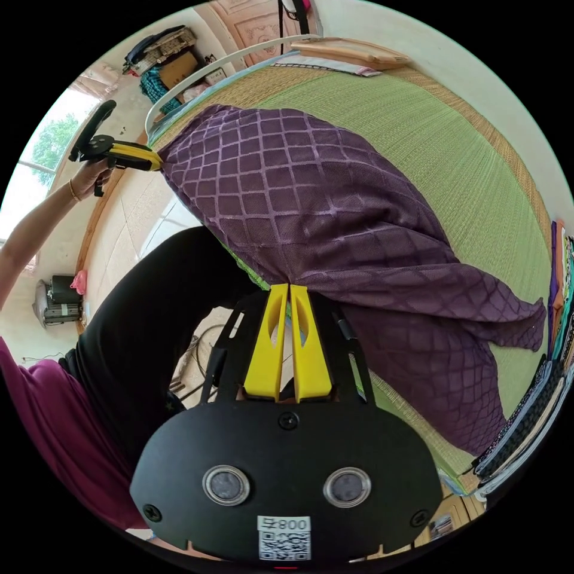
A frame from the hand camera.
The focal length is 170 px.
From where the picture was taken, the surface at <292, 443> is about 3.8 centimeters away.
Seen from the camera, the surface at <308, 373> lies at a depth of 6.5 centimeters.
The 3D distance between the surface at <265, 384> and the surface at <255, 385> comes to 0.4 centimeters.
The range from the camera to the surface at <348, 418> is 4.4 centimeters.
The depth of the surface at <355, 421> is 4.3 centimeters.
The depth of the surface at <244, 405> is 4.8 centimeters.
The Euclidean distance from the surface at <244, 405> to the surface at <292, 443> measures 2.0 centimeters.
distance from the surface at <355, 421> to the surface at <348, 418> is roughly 0.3 centimeters
